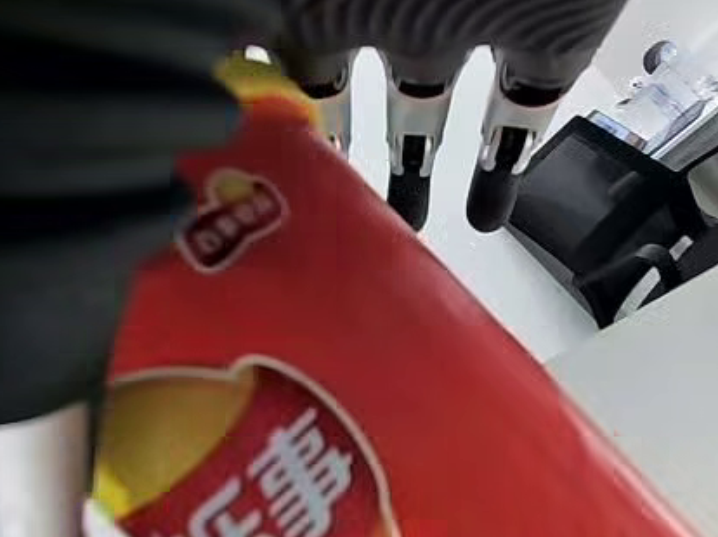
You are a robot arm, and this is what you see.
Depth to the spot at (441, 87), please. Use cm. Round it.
Looks like 13 cm.

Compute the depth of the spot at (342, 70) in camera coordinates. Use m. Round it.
Around 0.12 m.

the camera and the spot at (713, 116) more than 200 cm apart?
no

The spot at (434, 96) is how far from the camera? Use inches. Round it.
It's 5 in away.

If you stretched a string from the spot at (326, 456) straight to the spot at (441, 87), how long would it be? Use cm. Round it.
They're about 9 cm apart.

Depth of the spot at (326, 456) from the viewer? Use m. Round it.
The camera is 0.08 m from the spot at (326, 456).

